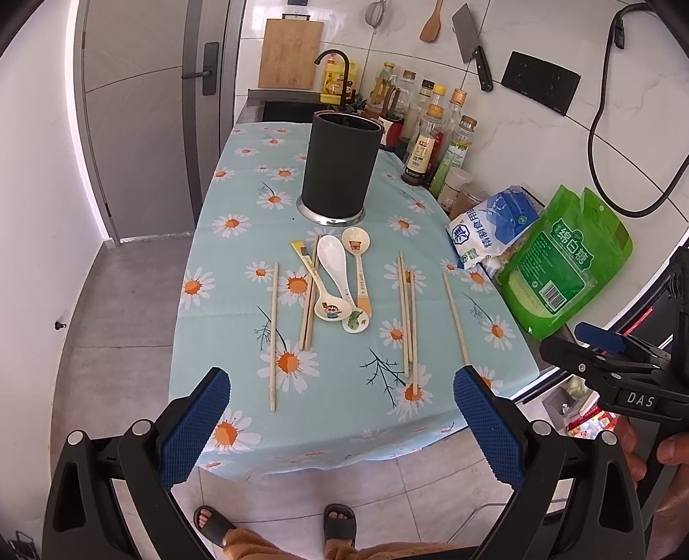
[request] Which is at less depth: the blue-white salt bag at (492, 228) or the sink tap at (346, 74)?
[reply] the blue-white salt bag
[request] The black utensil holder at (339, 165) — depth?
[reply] roughly 14.6 in
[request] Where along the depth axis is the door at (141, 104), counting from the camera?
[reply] roughly 34.9 in
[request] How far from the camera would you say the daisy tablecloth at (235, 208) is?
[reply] roughly 17.0 in
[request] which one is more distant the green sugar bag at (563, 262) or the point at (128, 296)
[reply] the point at (128, 296)
